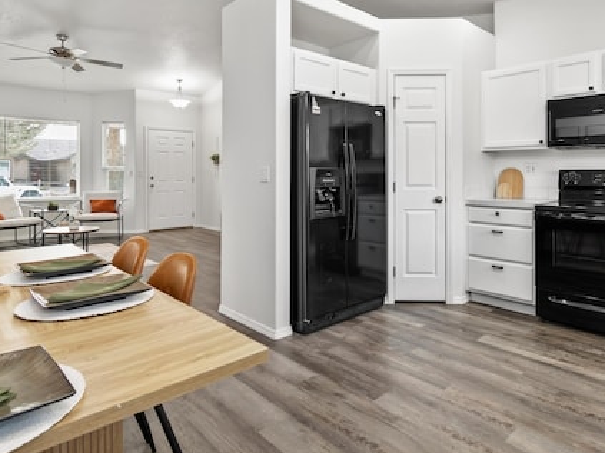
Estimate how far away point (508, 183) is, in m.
4.000
